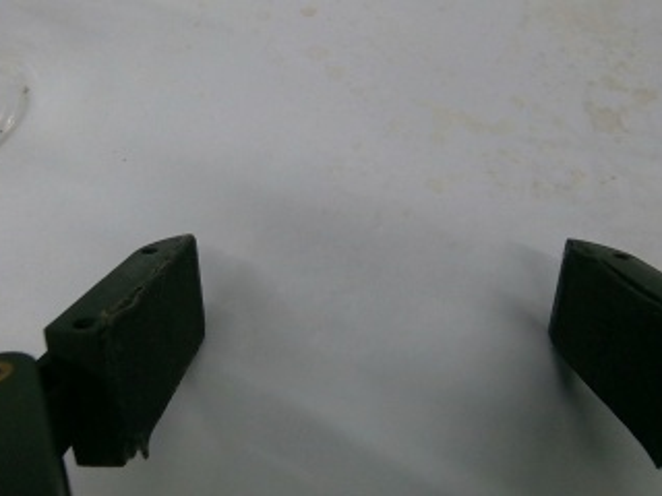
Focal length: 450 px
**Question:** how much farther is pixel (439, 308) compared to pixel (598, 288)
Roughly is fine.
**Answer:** 3cm

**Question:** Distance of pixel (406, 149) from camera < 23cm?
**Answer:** Yes

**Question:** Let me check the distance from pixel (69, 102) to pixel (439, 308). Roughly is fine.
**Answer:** 12cm

